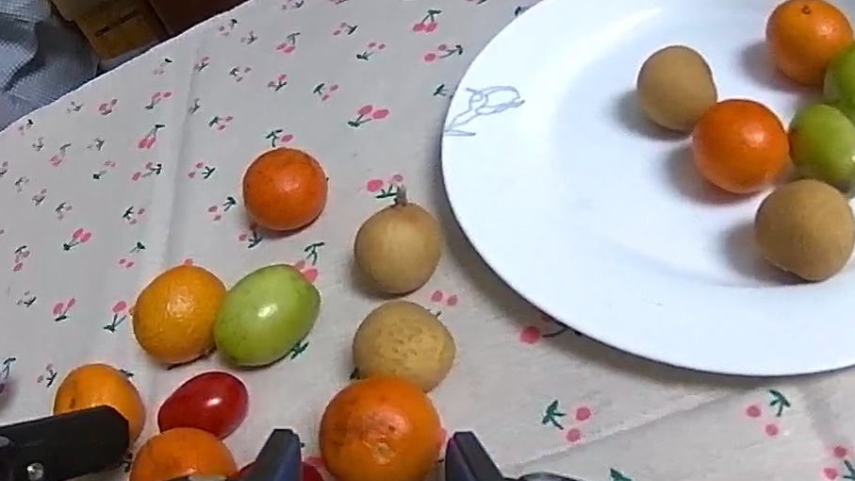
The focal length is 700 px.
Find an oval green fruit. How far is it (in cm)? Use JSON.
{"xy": [266, 314], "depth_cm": 22.1}
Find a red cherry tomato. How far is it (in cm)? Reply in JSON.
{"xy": [205, 404], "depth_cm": 21.1}
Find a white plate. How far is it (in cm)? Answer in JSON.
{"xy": [575, 253], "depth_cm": 20.0}
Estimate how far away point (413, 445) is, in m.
0.172
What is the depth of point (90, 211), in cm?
33.6
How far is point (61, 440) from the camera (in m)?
0.181
